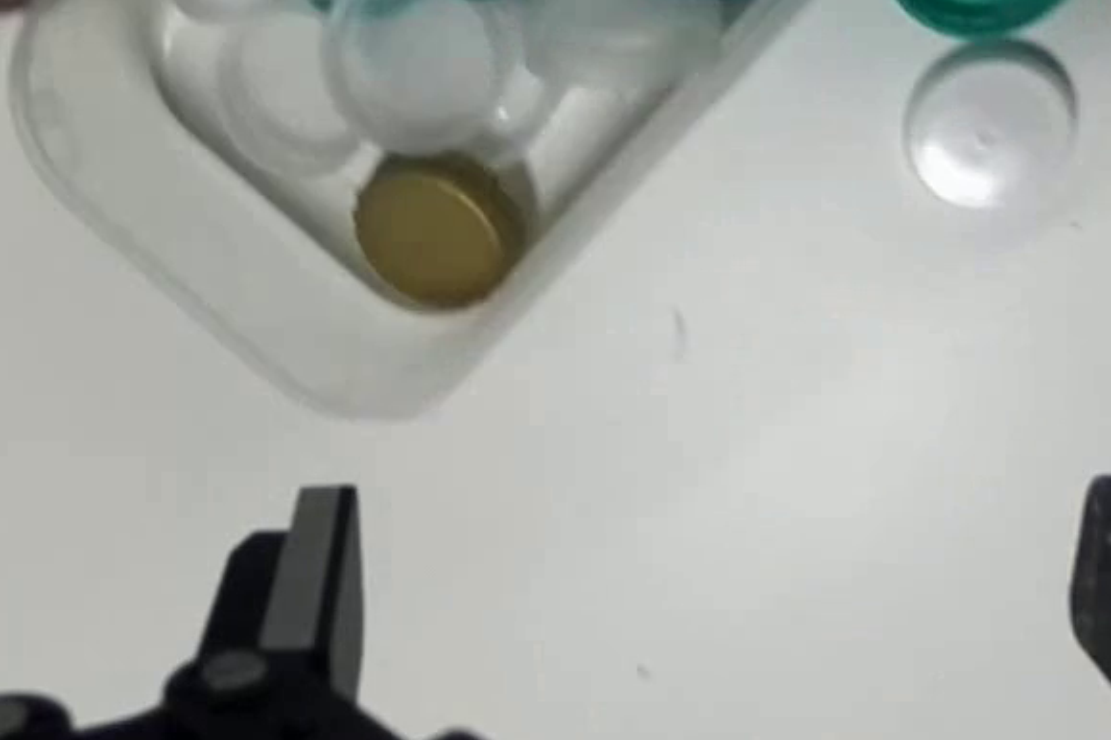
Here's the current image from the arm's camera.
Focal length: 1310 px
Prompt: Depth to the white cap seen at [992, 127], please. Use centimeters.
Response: I'd estimate 26.1 centimeters.

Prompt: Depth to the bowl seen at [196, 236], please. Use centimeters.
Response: I'd estimate 31.6 centimeters.

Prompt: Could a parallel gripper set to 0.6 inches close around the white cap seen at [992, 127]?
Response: Nope.

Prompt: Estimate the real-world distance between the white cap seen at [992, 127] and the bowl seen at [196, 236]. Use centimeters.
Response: Close to 17.9 centimeters.

